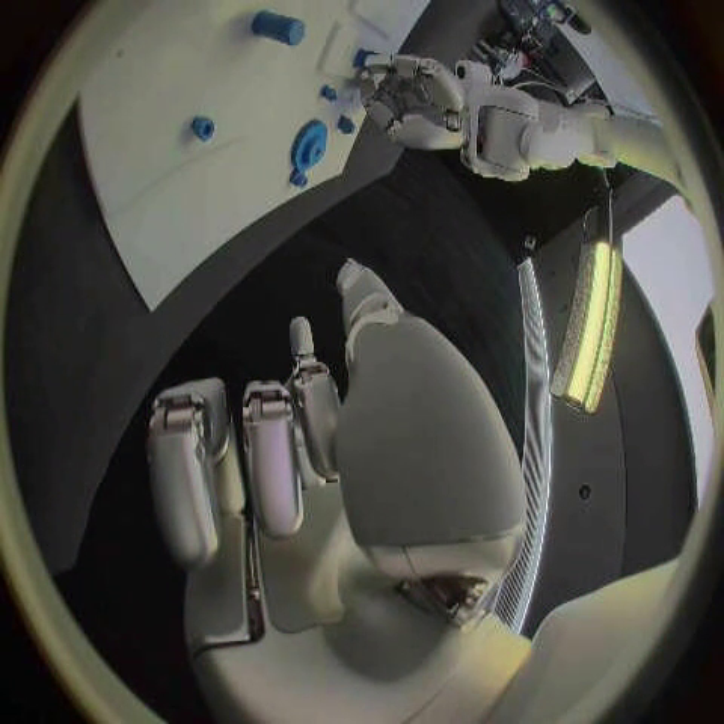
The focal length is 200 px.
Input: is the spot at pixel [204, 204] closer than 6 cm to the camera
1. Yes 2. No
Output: 2
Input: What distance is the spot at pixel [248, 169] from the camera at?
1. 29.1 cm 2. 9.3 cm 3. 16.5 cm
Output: 3
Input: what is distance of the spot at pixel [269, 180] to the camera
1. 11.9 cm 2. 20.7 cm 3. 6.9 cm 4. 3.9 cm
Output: 2
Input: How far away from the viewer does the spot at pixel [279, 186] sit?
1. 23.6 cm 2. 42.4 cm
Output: 1
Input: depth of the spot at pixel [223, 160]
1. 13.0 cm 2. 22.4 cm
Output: 1
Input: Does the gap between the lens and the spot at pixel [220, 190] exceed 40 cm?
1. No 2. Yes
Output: 1
